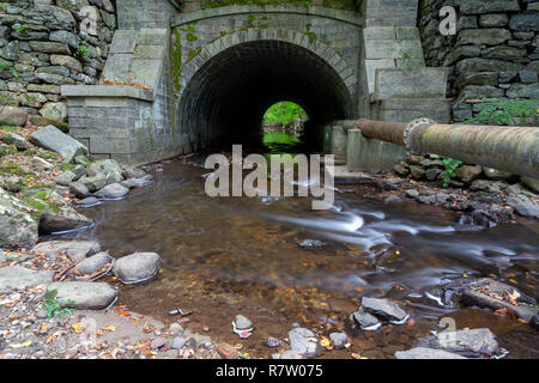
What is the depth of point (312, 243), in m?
3.775
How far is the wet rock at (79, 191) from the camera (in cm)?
545.7
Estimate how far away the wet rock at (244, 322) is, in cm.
220.1
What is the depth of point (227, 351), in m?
1.898
